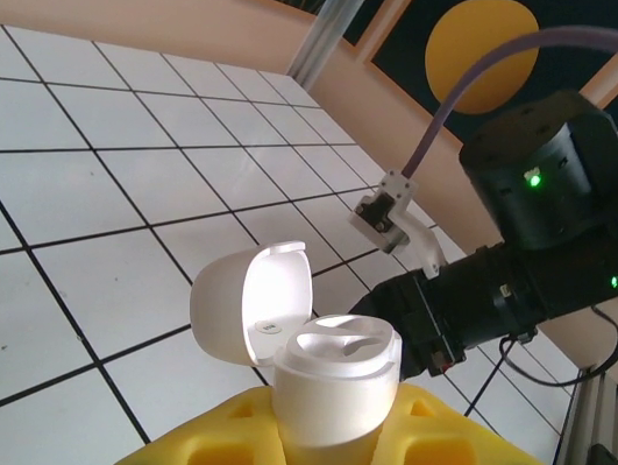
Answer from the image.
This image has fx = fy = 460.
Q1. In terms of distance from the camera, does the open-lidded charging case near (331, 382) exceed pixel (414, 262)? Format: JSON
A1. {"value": false}

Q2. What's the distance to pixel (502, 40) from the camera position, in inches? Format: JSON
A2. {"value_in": 28.4}

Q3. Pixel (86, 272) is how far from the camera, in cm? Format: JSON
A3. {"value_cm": 33.0}

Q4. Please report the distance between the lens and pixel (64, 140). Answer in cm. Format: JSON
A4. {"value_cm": 41.7}

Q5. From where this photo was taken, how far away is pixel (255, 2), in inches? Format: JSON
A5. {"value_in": 28.6}

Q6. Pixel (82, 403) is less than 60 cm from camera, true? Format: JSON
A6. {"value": true}

